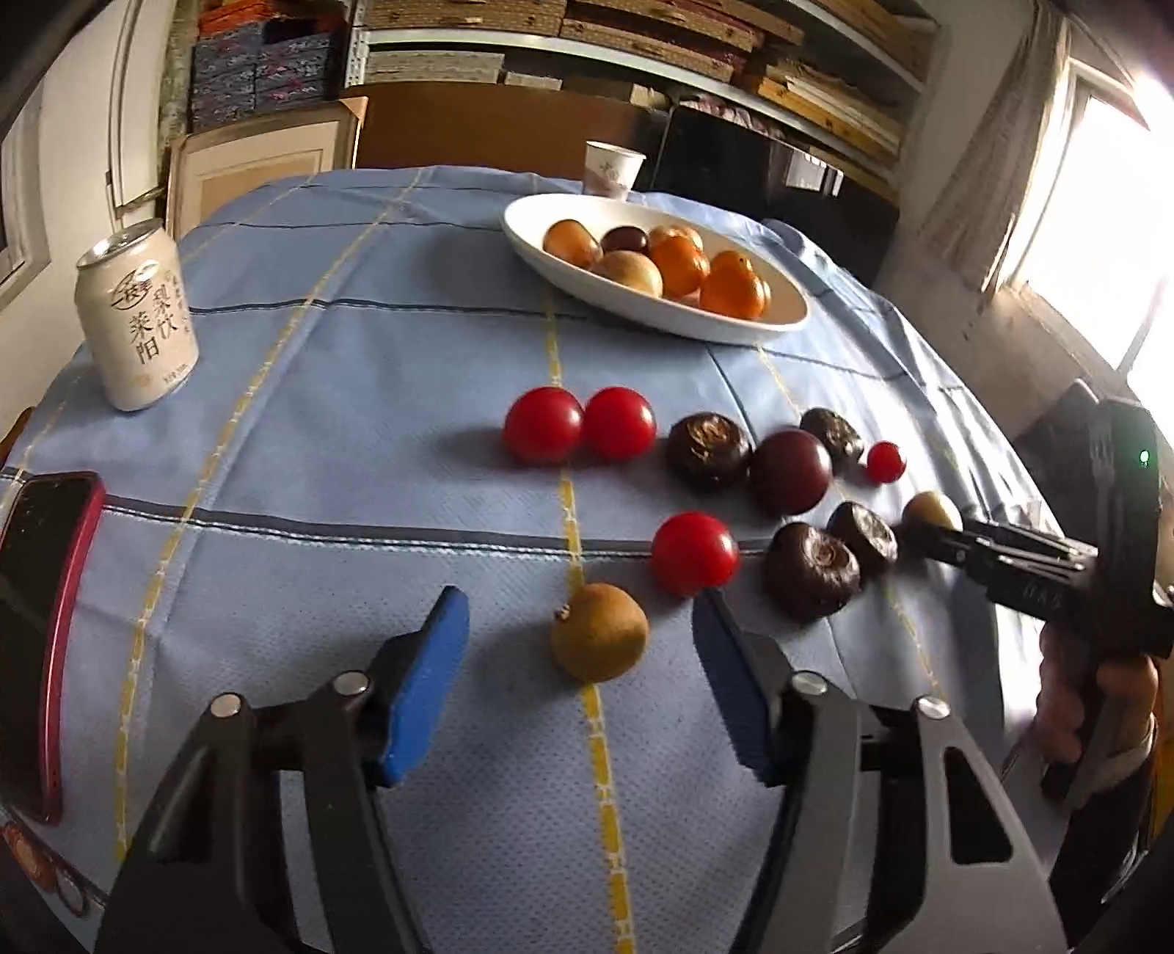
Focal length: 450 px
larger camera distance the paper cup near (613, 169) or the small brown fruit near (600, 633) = paper cup
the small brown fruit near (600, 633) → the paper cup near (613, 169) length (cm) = 51.1
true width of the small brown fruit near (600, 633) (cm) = 2.9
